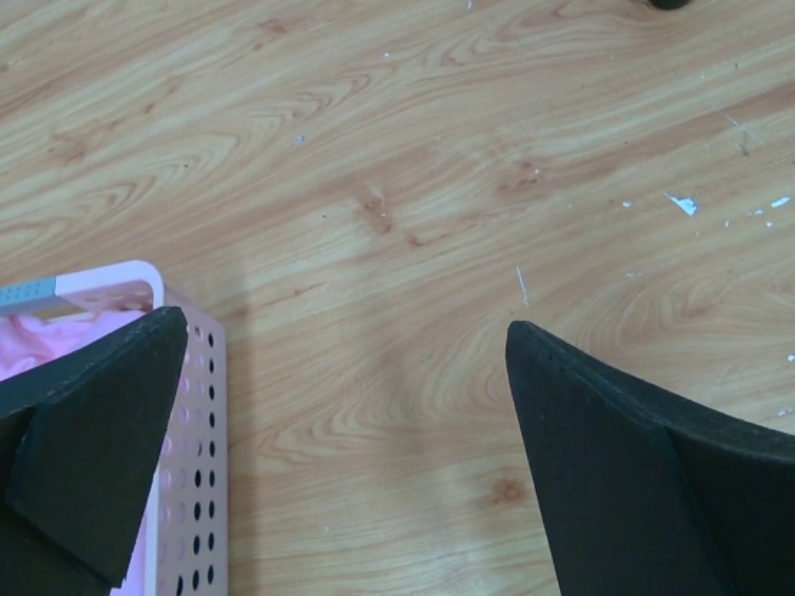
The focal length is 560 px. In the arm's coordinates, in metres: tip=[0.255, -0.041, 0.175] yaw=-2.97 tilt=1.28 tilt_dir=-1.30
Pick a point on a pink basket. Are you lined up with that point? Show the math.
Pink basket: at (182, 546)
Where the gripper would land, going straight down: (439, 408)
Offset right in the image ≈ -0.111 m
Offset up in the image ≈ -0.067 m
Image right, in the arm's axes = (cos(yaw), sin(yaw)) = (cos(-2.97), sin(-2.97)) = (-0.985, -0.171)
Image up, in the arm's axes = (-sin(yaw), cos(yaw)) = (0.171, -0.985)
Move = offset right × image right + offset up × image up = -0.111 × (-0.985, -0.171) + (-0.067) × (0.171, -0.985) = (0.098, 0.085) m
Target = tip + move = (0.255, -0.041) + (0.098, 0.085) = (0.353, 0.044) m
Distance to move = √(0.098² + 0.085²) = 0.130 m
Lined up (within 0.02 m)? 0.130 ≥ 0.02, so no
